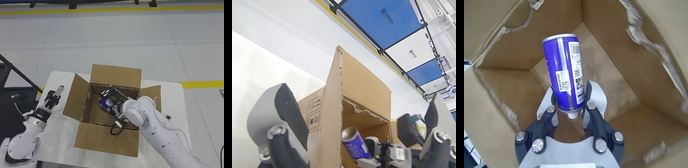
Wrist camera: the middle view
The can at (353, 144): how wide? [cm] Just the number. 4.3
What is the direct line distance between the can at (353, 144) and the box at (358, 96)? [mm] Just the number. 135
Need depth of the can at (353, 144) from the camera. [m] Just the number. 0.318
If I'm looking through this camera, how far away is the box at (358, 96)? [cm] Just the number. 40.9
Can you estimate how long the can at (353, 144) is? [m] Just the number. 0.080
